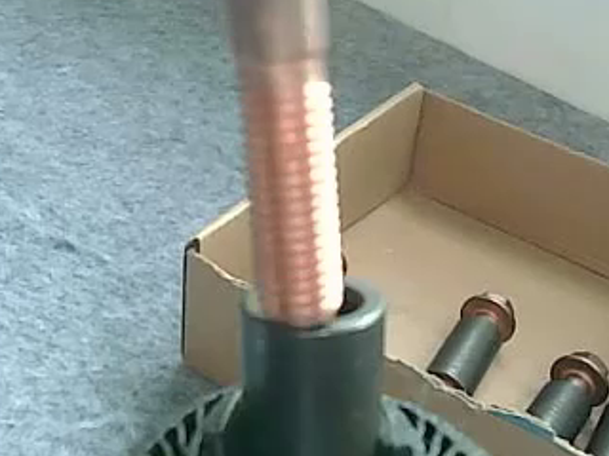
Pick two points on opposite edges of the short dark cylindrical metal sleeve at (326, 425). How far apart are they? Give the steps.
Real size ≈ 1.7 cm
Edge pixels: (246, 425), (379, 425)
Size in the image = 379 − 246 = 133 px
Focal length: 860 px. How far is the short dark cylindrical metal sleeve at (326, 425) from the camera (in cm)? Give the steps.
Depth = focal length × real size ÷ size in the image = 860 × 1.7 ÷ 133 = 11.0 cm
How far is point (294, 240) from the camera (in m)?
0.096
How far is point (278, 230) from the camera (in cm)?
9.6
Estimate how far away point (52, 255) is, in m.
0.320
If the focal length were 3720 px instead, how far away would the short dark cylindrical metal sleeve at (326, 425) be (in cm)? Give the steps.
Depth = focal length × real size ÷ size in the image = 3720 × 1.7 ÷ 133 = 47.5 cm
